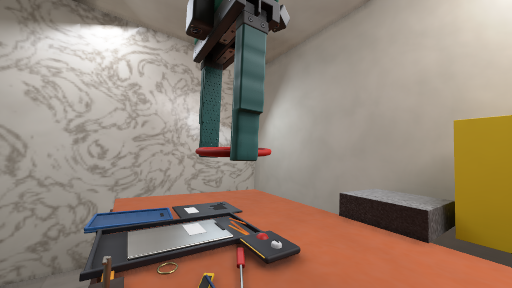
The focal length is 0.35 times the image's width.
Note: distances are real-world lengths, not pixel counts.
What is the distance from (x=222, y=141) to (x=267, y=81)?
3.235 ft

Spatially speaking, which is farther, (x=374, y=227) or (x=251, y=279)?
(x=374, y=227)

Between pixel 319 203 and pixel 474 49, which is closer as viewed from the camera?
pixel 474 49

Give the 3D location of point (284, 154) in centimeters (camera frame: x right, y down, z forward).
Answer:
(31.9, 11.8, 214.2)

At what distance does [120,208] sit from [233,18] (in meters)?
1.103

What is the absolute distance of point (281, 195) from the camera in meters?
2.132

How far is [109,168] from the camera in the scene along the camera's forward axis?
172.7 centimetres

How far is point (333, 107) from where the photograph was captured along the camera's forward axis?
5.479 feet

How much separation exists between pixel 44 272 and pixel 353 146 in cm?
259.8

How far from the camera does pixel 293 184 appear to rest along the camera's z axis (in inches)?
78.52

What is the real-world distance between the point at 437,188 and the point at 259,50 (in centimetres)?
140.5

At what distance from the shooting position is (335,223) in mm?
880

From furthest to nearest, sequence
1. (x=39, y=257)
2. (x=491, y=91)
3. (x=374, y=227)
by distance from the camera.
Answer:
1. (x=39, y=257)
2. (x=491, y=91)
3. (x=374, y=227)

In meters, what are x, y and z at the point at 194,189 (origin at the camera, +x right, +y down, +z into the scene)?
(-0.690, 0.511, 2.146)

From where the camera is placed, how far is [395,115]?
4.186 feet

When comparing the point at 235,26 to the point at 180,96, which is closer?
the point at 235,26

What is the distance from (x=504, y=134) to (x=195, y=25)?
1.076 m

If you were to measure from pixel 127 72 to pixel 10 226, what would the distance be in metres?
1.467

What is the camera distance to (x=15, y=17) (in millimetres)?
1436

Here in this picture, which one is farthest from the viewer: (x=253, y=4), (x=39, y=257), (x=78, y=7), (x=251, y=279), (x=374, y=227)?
(x=78, y=7)

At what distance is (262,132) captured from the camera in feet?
8.282

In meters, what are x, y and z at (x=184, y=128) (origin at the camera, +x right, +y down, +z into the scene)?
(-0.786, -0.170, 2.102)

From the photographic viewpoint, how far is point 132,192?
71.62 inches
